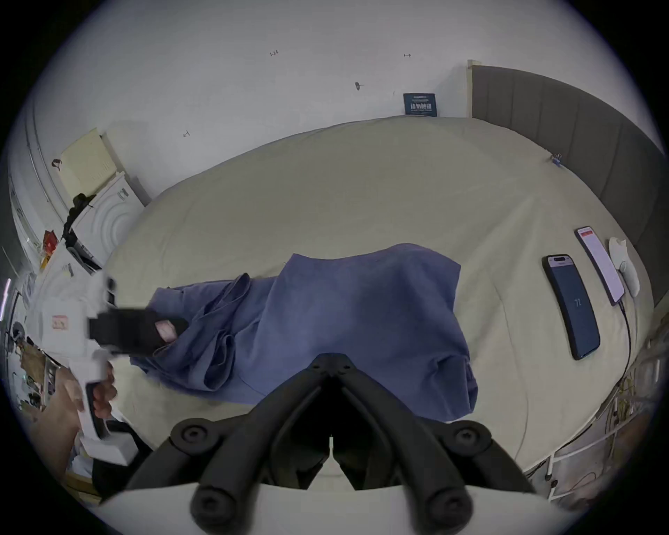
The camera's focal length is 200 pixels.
For point (492, 203) versus point (453, 386), the deeper object is point (492, 203).
From where the picture was taken, the bed at pixel (362, 187) is about 33.7 centimetres away.
The z-distance from the camera to point (175, 193) is 76.9 centimetres.
From where the picture was taken, point (293, 97) is about 71.3 centimetres away.
